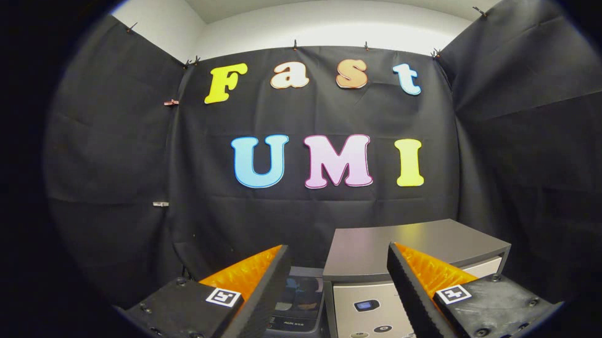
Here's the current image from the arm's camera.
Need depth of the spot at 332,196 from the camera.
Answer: 1022 mm
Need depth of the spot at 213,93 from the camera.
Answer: 1147 mm
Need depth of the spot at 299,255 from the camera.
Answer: 995 mm
